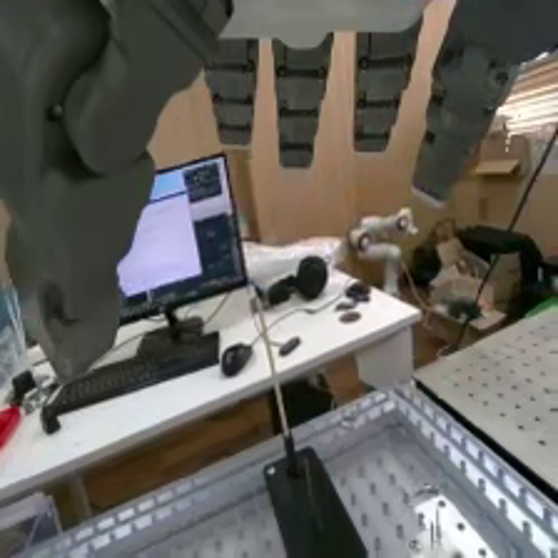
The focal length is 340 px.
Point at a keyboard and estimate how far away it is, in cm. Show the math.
Pixel: (138, 372)
Opposite edges: (52, 400), (218, 346)
Size in the image = √((218 − 52)² + (400 − 346)²) = 175 px
Physical size ≈ 43.5 cm
Depth = focal length × physical size / size in the image = 340 × 43.5 / 175 = 84.5 cm
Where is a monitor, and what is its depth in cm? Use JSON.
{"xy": [188, 247], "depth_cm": 104.3}
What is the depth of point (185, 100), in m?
2.496
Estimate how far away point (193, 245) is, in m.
1.045
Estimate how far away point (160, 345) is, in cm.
102.5
